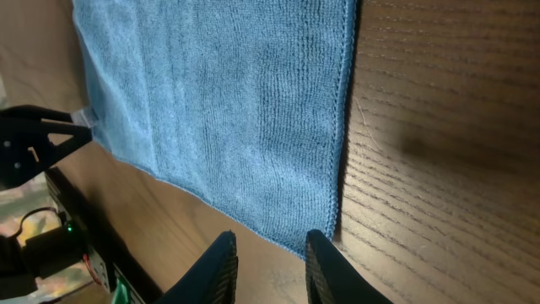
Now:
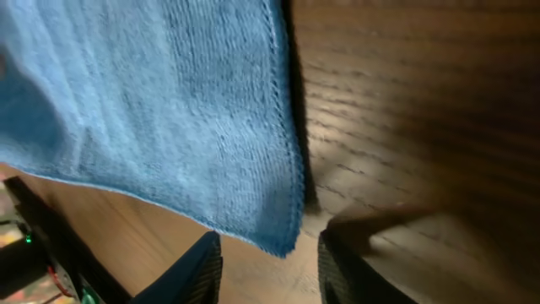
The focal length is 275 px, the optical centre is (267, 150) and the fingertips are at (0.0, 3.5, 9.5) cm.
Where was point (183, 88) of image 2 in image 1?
[262, 142]
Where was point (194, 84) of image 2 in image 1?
[271, 142]
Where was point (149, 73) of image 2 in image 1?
[231, 120]
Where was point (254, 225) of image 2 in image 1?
[295, 240]
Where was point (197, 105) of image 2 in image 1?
[270, 155]
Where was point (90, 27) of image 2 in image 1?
[186, 73]
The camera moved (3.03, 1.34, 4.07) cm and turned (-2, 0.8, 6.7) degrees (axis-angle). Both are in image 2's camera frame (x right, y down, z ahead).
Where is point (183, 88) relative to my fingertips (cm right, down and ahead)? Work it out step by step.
Same point in image 1: (262, 142)
Lens distortion: small
Corrected for the turn = (262, 142) rotated by (2, -0.8, -6.7) degrees = (257, 133)
Disparity in x = 257 − 183 = 74 px
Pixels from centre = 257 − 267 = -10 px
Depth = (focal length × move right − pixels from centre × move ahead) ÷ disparity = (275 × 3.03 − (-10) × 4.07) ÷ 74 = (833.25 − (-40.7)) ÷ 74 = 873.95 ÷ 74 = 11.8 cm
Right of the camera = (x − centre x) × depth ÷ focal length = (183 − 267) × 11.8 ÷ 275 = -3.6 cm
Down from the camera = (y − centre y) × depth ÷ focal length = (88 − 150) × 11.8 ÷ 275 = -2.7 cm
Offset = (right, down, depth) − fingertips = (-3.6, -2.7, 11.8) − (0.0, 3.5, 9.5) = (-3.6, -6.2, 2.3) cm
Between the fingers? no
